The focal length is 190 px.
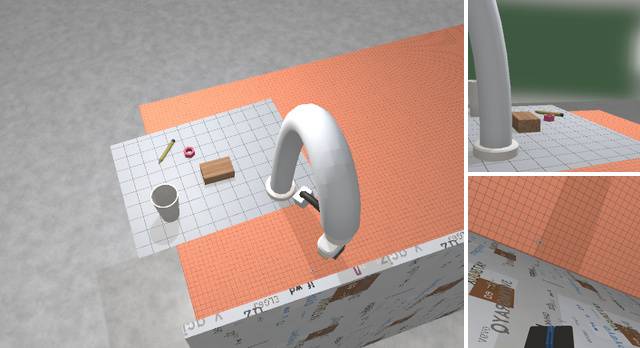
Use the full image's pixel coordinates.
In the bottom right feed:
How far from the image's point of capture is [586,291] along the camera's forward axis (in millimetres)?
721

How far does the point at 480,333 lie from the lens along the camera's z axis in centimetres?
25.2

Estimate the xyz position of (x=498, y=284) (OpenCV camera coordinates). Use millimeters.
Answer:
(-122, 48, 429)

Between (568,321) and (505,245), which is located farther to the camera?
(568,321)

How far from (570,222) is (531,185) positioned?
0.094 meters

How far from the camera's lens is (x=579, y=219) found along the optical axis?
36.4 cm

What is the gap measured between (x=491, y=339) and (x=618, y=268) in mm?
279

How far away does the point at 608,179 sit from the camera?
0.355 m

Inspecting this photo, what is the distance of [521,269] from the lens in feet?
2.048

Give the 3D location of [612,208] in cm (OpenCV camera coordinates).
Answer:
(11.2, -10.3, 37.0)

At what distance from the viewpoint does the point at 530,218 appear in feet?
1.143

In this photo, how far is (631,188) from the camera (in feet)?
1.204

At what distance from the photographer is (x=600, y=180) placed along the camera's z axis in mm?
353

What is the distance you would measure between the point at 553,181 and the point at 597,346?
30.4 cm

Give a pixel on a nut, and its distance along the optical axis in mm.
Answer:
(540, 243), 358 mm

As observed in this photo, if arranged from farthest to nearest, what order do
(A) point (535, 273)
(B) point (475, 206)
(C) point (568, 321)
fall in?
1. (A) point (535, 273)
2. (C) point (568, 321)
3. (B) point (475, 206)

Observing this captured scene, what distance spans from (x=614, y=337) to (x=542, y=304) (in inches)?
6.80

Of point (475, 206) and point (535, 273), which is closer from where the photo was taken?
point (475, 206)
